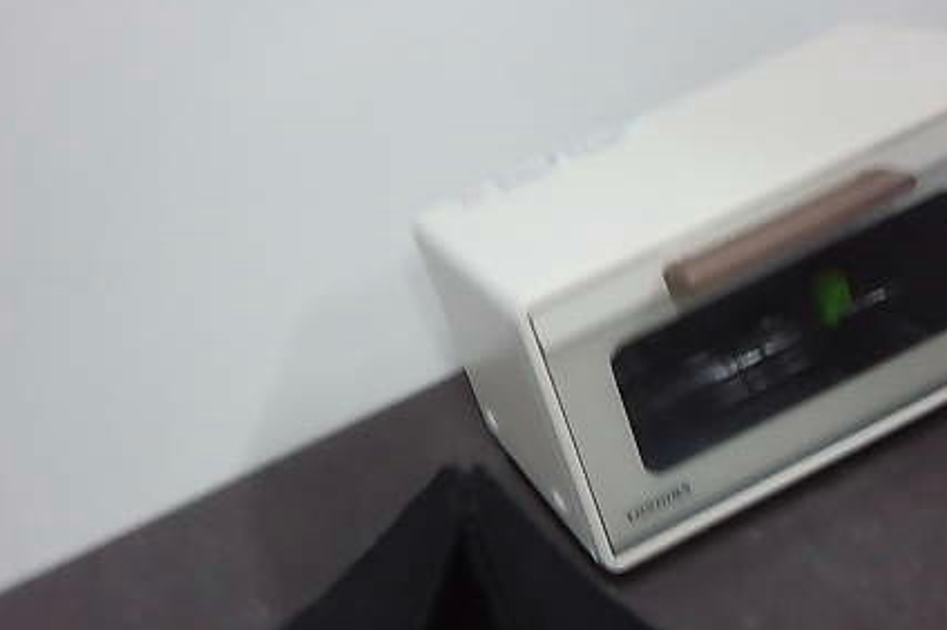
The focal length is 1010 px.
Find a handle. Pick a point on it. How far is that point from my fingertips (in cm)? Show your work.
Where the fingertips would meet: at (469, 539), depth ≈ 12.3 cm
Handle: at (704, 271), depth ≈ 49.9 cm
Ahead = object depth - fingertip depth = 49.9 - 12.3 = 37.6 cm
Right of the fingertips ≈ 11.9 cm
Down from the fingertips ≈ -4.2 cm
Distance = sqrt(ahead^2 + right^2 + down^2) = sqrt(37.6^2 + 11.9^2 + (-4.2)^2) = 39.7 cm
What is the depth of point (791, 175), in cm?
53.2
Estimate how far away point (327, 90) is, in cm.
81.1
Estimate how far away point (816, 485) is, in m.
0.62
